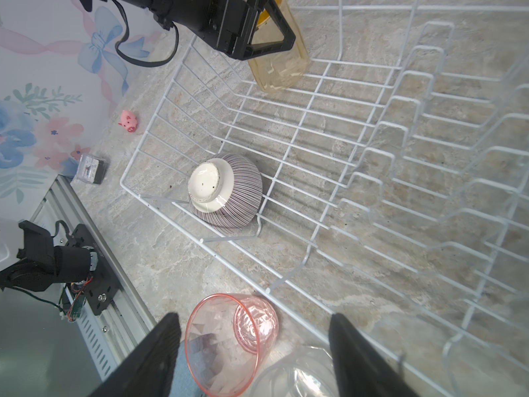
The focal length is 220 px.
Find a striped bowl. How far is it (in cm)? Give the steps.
Pixel: (225, 181)
Edges: (207, 223), (245, 157)
Size in the image = √((245 − 207)² + (223 − 157)²) = 76 px
Physical size ≈ 9.6 cm
Depth = focal length × physical size / size in the image = 220 × 9.6 / 76 = 27.8 cm
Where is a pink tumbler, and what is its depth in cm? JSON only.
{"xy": [232, 326], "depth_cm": 30.5}
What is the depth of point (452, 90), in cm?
26.2
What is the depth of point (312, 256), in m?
0.283
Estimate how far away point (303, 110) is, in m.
0.339
